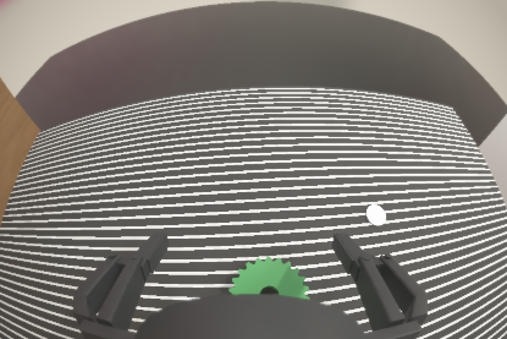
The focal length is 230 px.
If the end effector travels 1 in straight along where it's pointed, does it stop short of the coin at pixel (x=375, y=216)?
Yes

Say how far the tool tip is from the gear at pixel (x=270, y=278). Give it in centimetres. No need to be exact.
Roughly 4 cm

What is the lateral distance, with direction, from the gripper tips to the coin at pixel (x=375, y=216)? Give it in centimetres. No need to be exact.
Right by 11 cm

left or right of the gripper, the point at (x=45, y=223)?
Left

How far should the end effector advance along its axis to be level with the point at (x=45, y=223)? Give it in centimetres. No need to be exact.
Roughly 5 cm

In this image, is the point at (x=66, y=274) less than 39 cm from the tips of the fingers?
Yes

